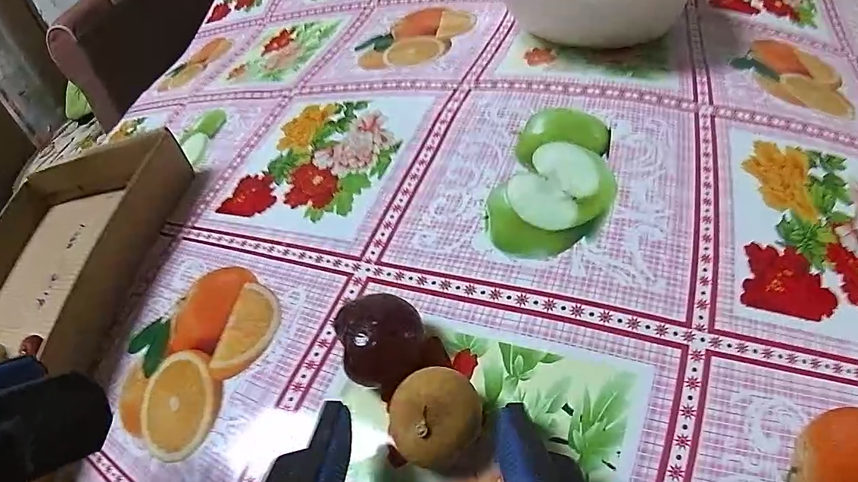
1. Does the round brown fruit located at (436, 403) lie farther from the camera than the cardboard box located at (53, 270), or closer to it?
closer
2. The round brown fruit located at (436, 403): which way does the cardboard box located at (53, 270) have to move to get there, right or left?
right
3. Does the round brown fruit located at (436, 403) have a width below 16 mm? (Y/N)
N
